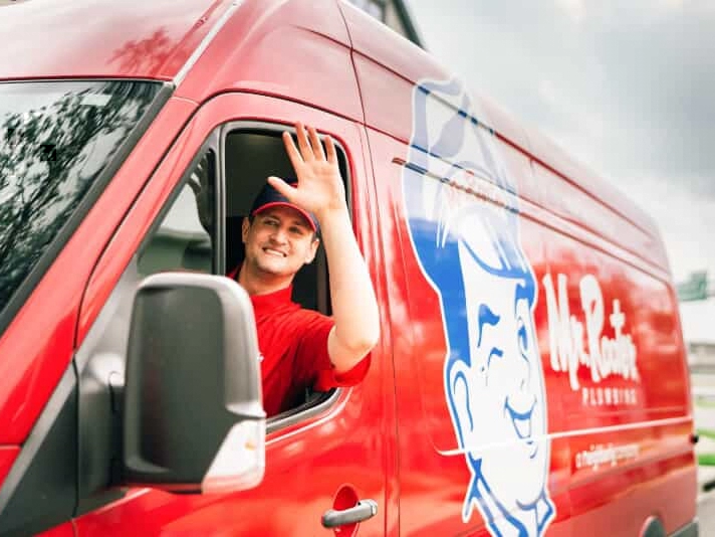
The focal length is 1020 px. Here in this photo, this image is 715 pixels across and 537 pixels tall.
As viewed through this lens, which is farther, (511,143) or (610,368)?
(610,368)

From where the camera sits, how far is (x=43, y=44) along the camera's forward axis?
2235mm

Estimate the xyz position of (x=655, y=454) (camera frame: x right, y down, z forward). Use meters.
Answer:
(1.59, 0.99, 5.43)

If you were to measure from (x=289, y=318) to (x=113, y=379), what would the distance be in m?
0.88

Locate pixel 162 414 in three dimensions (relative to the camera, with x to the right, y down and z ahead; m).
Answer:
(-0.28, 0.21, 1.45)

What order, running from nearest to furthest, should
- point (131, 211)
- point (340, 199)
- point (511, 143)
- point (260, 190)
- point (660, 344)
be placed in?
1. point (131, 211)
2. point (340, 199)
3. point (260, 190)
4. point (511, 143)
5. point (660, 344)

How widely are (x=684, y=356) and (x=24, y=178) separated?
5455 millimetres

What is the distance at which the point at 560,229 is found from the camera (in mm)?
4254

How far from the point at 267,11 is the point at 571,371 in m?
2.22

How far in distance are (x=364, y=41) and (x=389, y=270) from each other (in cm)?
67

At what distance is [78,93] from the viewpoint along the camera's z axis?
2.06 m

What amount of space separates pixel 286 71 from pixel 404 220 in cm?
61

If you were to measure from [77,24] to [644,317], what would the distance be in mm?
4055

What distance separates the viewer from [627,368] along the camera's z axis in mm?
5077

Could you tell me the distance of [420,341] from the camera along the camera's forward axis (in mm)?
2818

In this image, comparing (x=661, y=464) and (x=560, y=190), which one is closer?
(x=560, y=190)

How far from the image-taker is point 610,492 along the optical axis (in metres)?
4.50

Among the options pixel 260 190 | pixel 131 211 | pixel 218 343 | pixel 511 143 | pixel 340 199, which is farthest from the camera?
pixel 511 143

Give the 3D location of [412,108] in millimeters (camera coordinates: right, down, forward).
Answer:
(166, -485, 3085)

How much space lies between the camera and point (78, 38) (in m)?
2.20

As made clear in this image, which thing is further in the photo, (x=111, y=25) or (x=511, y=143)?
(x=511, y=143)

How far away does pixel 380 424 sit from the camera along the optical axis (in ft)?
8.38

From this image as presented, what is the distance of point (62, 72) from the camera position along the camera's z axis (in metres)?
2.13
